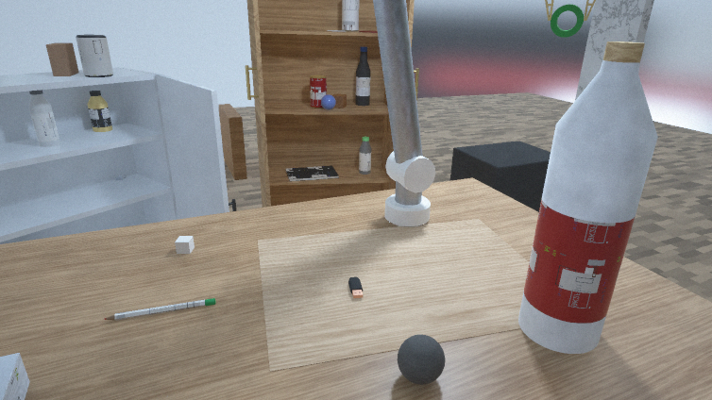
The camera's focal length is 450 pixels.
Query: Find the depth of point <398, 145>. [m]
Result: Close to 0.712 meters.
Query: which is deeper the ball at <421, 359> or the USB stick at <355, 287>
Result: The USB stick, I'd say.
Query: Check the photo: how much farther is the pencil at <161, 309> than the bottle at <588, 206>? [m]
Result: 0.120 meters farther.
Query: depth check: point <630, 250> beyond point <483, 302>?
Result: yes
